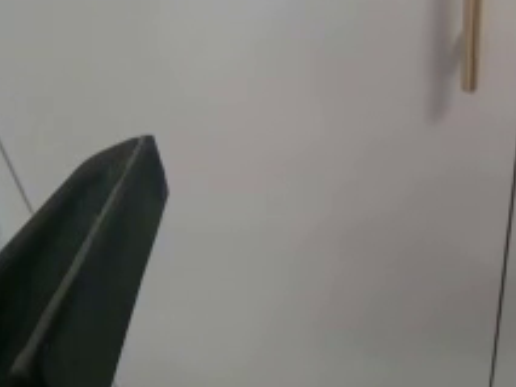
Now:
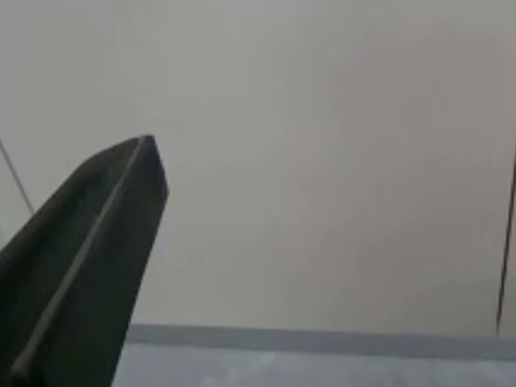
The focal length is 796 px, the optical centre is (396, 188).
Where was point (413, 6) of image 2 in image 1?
[412, 169]
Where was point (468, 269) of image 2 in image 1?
[461, 363]
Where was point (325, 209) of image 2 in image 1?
[336, 316]
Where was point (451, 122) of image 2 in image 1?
[446, 252]
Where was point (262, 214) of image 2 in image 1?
[281, 319]
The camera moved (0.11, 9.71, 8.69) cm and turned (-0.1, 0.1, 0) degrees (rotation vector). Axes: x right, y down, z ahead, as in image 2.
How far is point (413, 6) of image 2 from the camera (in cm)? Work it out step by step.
Match in image 1: (412, 169)
Lens distortion: small
Corrected for the turn = (412, 169) rotated by (0.1, -0.1, 0) degrees = (411, 168)
Disparity in y = 168 - 6 = 162 px
Pixels from centre = 168 - 188 = -20 px
Depth = (focal length × move down - pixels from centre × move ahead) / disparity = (796 × 9.71 - (-20) × 8.69) / 162 = (7729.16 - (-173.8)) / 162 = 7902.96 / 162 = 48.8 cm
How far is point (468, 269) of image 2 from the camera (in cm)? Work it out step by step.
Match in image 1: (461, 363)
Lens distortion: small
Corrected for the turn = (461, 363) rotated by (0.1, -0.1, 0) degrees = (460, 362)
Disparity in y = 362 - 269 = 93 px
Pixels from centre = 362 - 188 = 174 px
Depth = (focal length × move down - pixels from centre × move ahead) / disparity = (796 × 9.71 - 174 × 8.69) / 93 = (7729.16 - 1512.06) / 93 = 6217.1 / 93 = 66.9 cm
